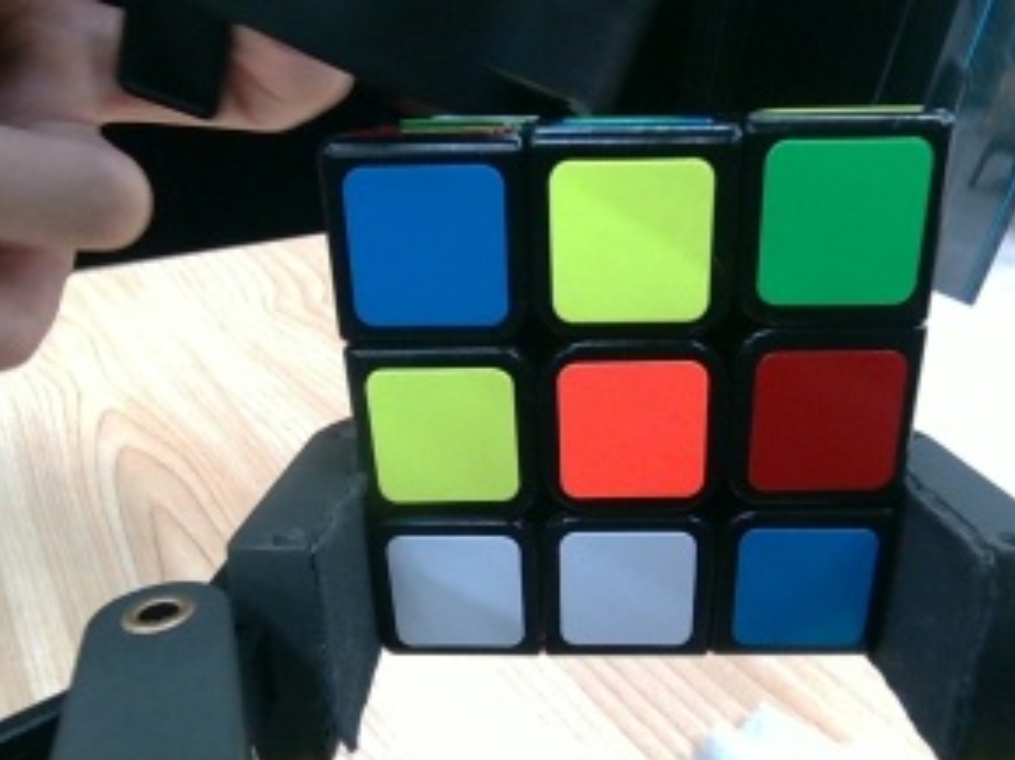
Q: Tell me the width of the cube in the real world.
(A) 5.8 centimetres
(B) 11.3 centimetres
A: A
